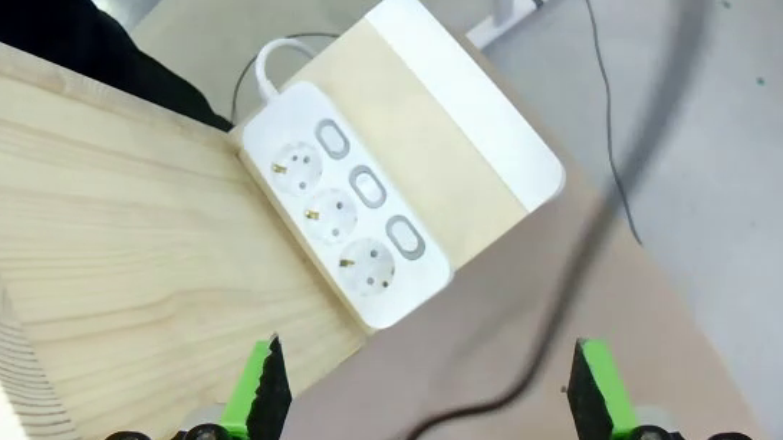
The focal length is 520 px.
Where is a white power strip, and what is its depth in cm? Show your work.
Location: (368, 242)
Edges: (300, 236), (384, 173)
Span in the image = √((384 - 300)² + (236 - 173)²) = 105 px
Actual span ≈ 7.3 cm
Depth = focal length · actual span / span in the image = 520 · 7.3 / 105 = 36.2 cm
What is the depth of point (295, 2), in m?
1.47
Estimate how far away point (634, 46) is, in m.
1.26
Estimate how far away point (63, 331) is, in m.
0.13
